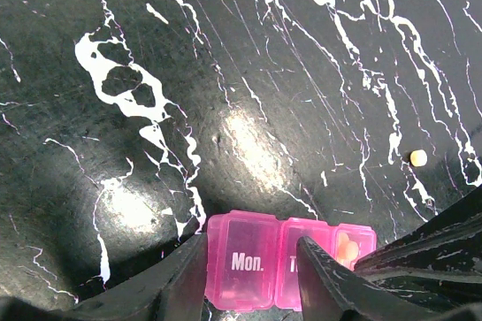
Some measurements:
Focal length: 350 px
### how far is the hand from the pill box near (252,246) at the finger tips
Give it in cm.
~0.8cm

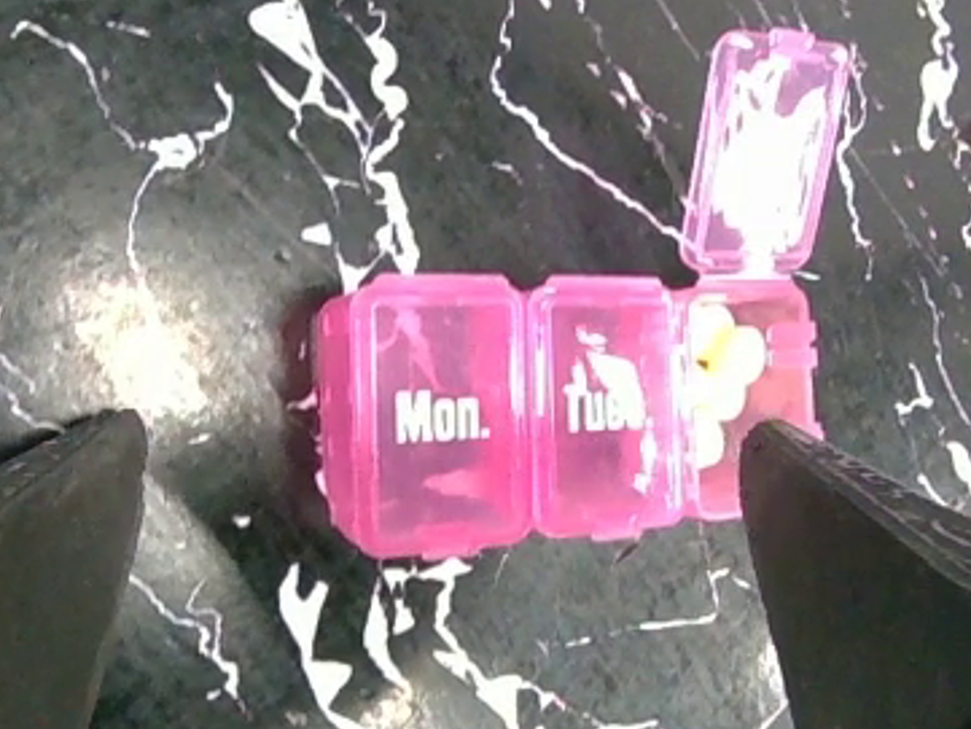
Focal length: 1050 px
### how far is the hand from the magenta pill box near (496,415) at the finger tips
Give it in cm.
~1.0cm

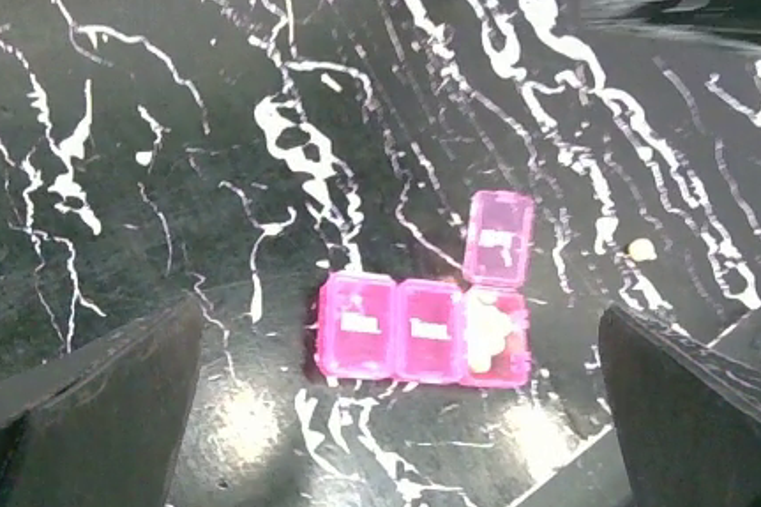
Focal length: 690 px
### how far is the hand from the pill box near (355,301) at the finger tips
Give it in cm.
~11.5cm

